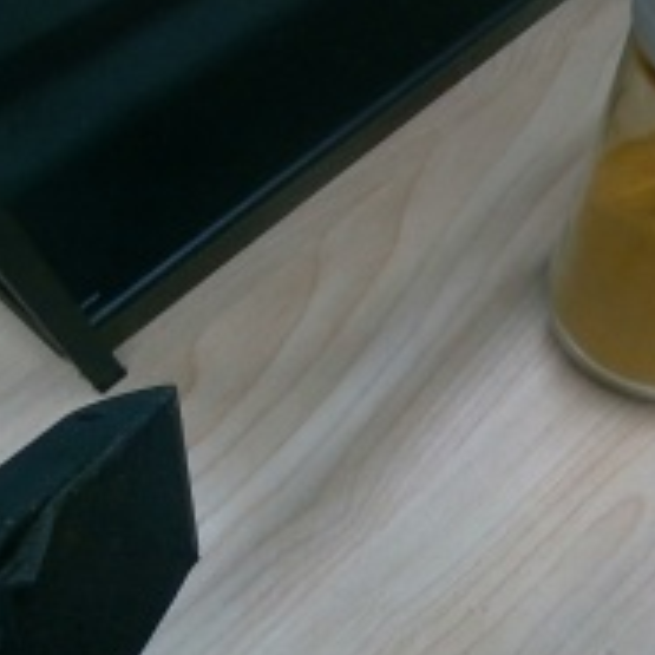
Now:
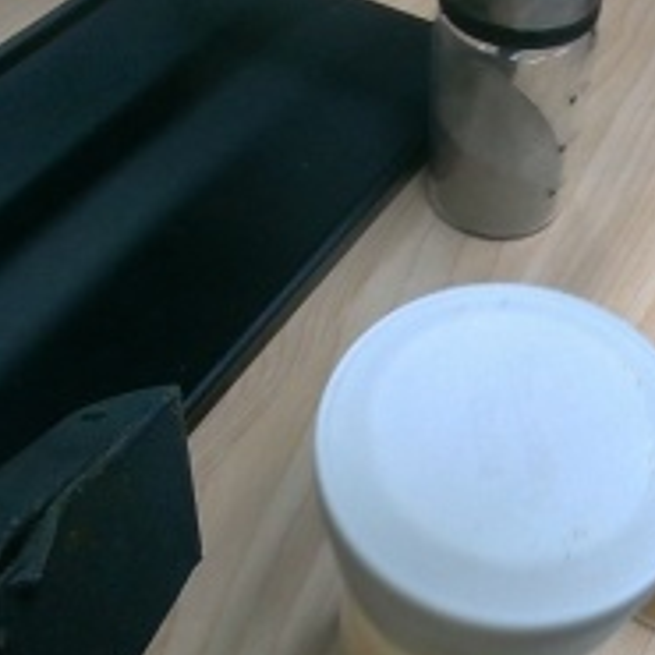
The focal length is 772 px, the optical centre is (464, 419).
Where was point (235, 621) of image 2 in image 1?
[450, 254]
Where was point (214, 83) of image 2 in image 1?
out of view
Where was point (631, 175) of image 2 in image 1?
out of view
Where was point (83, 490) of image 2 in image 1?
on the gripper
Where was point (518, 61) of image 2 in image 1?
out of view
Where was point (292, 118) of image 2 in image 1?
out of view
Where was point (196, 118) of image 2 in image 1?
out of view
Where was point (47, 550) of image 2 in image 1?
on the gripper
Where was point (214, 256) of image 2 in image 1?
out of view
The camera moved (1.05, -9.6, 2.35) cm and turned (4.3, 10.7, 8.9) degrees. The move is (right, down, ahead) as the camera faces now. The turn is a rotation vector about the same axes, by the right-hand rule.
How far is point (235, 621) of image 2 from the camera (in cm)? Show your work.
Match in image 1: (450, 254)
Lens distortion: small
Without the rotation = (450, 254) rotated by (-4.3, -10.7, -8.9) degrees = (284, 326)
Disparity in y = 326 - 621 = -295 px
Pixels from centre = 326 - 419 = -93 px
Depth = (focal length * move down - pixels from centre * move ahead) / disparity = (772 * (-9.6) - (-93) * 2.35) / (-295) = (-7411.2 - (-218.55)) / (-295) = -7192.65 / (-295) = 24.4 cm
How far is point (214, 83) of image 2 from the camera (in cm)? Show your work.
Match in image 1: out of view, so can't triangulate
Depth ~ 37.1 cm
